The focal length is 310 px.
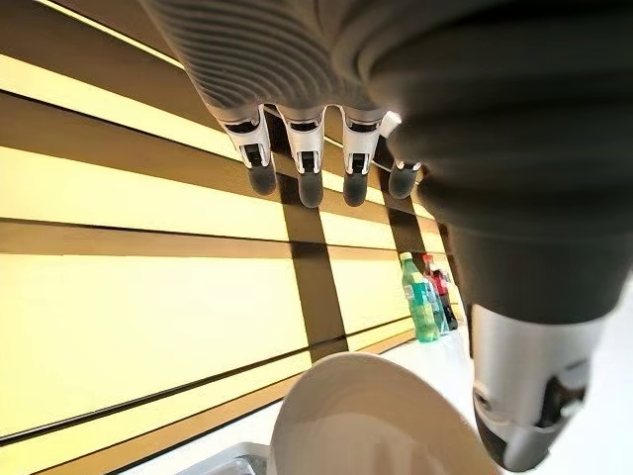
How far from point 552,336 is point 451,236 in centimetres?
2.9

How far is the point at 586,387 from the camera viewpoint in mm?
73

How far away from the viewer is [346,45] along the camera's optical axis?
0.06m

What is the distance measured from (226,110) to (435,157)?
7.3cm

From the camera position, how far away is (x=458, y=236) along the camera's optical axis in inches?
2.71

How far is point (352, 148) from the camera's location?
16.3cm

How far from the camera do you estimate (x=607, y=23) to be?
0.138 feet

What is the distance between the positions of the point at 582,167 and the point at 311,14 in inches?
2.27

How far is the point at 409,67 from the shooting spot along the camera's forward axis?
55mm

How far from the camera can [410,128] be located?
2.47 inches

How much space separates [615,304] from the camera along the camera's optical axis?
0.205 ft

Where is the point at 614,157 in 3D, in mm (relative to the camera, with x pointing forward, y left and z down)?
(49, -46, -16)

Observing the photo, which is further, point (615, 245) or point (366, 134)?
point (366, 134)

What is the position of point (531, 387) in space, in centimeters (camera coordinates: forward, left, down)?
(7.2, -4.8, 3.1)

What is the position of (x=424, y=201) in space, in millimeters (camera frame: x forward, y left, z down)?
(72, -24, -13)

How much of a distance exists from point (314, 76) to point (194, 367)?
0.51 metres

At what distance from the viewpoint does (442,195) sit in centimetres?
6.6

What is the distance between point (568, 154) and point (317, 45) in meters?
0.06

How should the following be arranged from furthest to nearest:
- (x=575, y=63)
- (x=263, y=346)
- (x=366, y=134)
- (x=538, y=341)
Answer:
(x=263, y=346) → (x=366, y=134) → (x=538, y=341) → (x=575, y=63)

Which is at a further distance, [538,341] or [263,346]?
[263,346]

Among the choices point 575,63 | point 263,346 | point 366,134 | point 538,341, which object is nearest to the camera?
point 575,63

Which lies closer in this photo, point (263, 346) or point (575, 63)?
point (575, 63)
